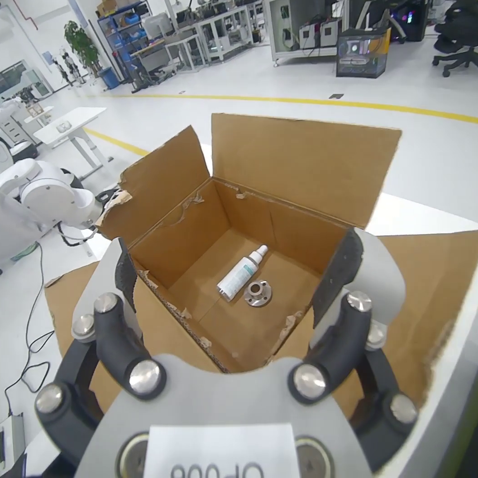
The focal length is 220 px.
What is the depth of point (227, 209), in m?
0.511
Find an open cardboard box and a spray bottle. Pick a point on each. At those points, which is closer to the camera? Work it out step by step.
Open cardboard box: at (303, 167), depth ≈ 30.4 cm
Spray bottle: at (240, 273), depth ≈ 43.1 cm
Compare the depths: 30.4 < 43.1
Closer: open cardboard box
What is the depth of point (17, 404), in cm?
101.8
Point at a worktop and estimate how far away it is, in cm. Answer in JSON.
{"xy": [426, 213], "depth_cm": 42.8}
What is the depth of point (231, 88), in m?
3.082
